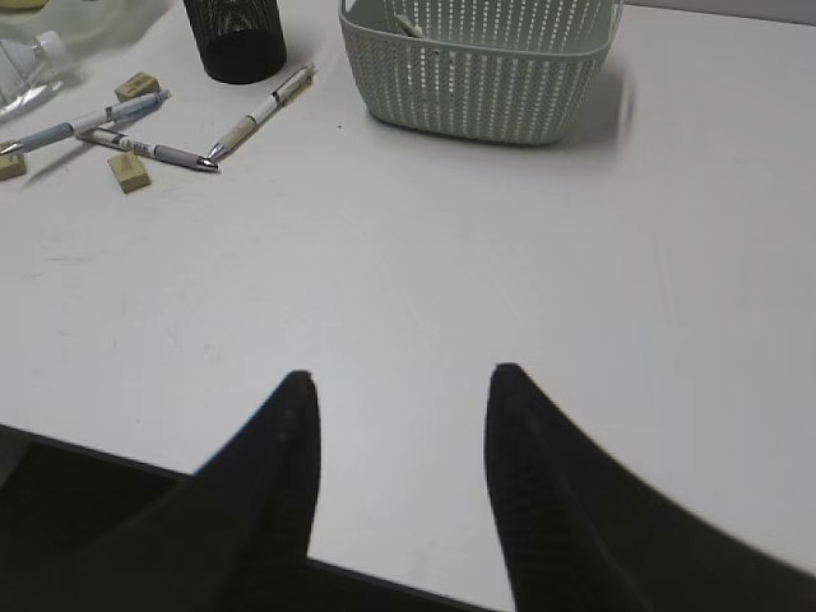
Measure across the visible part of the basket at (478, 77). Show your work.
True span ≈ 18.4 cm
Edges: (353, 73), (597, 73)
Span in pixels = 597 − 353 = 244 px
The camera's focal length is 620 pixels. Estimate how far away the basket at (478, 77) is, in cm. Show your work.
Distance from the camera = focal length × true span ÷ span in pixels = 620 × 18.4 ÷ 244 = 46.8 cm
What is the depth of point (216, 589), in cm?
5.8
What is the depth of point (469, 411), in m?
0.363
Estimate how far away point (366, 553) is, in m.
0.317
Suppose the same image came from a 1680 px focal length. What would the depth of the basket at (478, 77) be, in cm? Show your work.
Distance from the camera = focal length × true span ÷ span in pixels = 1680 × 18.4 ÷ 244 = 126.7 cm
